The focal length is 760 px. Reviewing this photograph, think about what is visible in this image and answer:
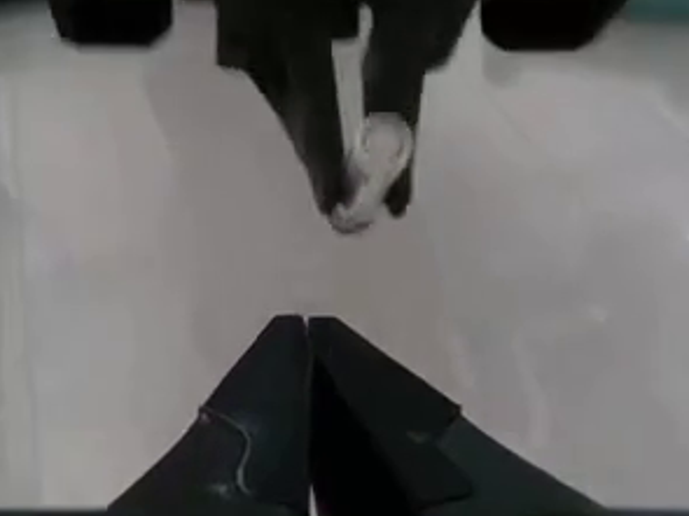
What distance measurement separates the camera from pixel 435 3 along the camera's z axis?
0.233 m

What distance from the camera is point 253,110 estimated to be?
437 millimetres

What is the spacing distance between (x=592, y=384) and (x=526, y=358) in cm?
2.5

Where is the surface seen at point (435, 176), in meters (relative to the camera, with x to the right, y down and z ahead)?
(0.044, -0.042, 0.398)

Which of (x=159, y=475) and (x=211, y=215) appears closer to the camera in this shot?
(x=159, y=475)

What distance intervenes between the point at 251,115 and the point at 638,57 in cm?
24.0

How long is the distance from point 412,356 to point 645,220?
0.141 meters

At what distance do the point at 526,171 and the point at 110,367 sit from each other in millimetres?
229

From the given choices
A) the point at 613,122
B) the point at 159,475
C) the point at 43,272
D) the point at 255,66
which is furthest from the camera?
the point at 613,122

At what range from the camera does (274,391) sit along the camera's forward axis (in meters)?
0.081

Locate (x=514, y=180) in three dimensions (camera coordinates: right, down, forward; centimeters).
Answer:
(8.3, -3.9, 39.6)

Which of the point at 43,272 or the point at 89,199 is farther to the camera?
the point at 89,199

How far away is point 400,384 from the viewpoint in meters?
0.084

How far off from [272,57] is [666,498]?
19.5 cm

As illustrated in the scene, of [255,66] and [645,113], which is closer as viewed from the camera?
[255,66]

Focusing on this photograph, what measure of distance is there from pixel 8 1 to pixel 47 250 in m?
0.292

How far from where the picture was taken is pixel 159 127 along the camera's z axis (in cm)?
42.4

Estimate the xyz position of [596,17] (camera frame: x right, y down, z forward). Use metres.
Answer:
(0.085, -0.083, 0.273)

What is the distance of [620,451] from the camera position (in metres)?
0.288

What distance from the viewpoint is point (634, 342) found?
12.77 inches

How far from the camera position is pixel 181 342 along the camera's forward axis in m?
0.312

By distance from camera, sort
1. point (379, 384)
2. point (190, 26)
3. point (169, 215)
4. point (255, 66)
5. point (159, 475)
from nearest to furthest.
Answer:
point (159, 475) < point (379, 384) < point (255, 66) < point (169, 215) < point (190, 26)

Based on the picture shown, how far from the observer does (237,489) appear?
6.1 centimetres
